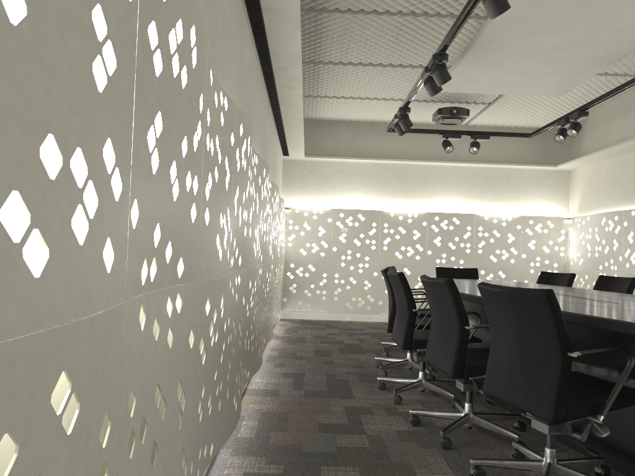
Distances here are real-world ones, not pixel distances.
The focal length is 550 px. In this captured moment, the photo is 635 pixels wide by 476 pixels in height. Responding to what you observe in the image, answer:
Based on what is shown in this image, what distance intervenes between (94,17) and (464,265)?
645 cm

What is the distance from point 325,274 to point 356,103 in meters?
2.21

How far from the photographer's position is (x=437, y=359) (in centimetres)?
265

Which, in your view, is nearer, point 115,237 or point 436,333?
point 115,237

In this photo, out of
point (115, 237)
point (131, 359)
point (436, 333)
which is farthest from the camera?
point (436, 333)

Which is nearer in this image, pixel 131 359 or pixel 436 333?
pixel 131 359

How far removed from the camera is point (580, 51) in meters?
3.40

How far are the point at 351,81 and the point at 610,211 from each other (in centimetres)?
317

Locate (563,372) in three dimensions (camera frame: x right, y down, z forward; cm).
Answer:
(82, 45, 184)

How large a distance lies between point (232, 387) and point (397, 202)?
510 centimetres

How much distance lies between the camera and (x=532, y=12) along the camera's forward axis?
2893mm

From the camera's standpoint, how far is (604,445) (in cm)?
231

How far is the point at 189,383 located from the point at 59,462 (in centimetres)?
79

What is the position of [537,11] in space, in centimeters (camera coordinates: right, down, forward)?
(115, -119, 288)

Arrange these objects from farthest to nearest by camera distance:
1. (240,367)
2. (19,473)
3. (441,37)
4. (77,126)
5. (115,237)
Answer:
(441,37)
(240,367)
(115,237)
(77,126)
(19,473)

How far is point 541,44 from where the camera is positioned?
3.32 meters

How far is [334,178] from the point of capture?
7.03 meters

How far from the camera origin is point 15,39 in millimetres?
535

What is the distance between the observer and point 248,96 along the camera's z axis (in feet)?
9.89

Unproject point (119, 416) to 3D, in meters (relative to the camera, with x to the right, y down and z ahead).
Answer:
(-0.32, 0.29, 0.89)

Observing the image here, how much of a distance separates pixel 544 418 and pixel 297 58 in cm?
242

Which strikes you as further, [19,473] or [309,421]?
[309,421]

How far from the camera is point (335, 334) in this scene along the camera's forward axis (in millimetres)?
5772
